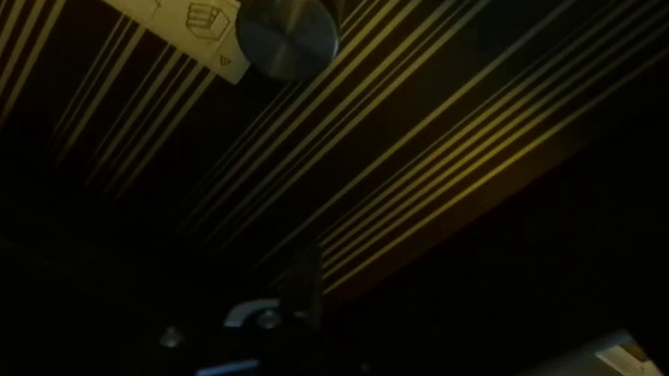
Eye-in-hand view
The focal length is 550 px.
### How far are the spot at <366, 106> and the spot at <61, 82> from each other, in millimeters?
I get 203 mm.

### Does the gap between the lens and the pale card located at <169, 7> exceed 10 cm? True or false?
true

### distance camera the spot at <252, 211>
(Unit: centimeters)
About 43.7 cm.

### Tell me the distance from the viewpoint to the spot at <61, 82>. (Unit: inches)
Maybe 14.8 in.

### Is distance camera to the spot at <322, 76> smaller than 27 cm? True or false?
false

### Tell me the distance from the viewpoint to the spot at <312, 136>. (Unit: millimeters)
Approximately 383 mm.

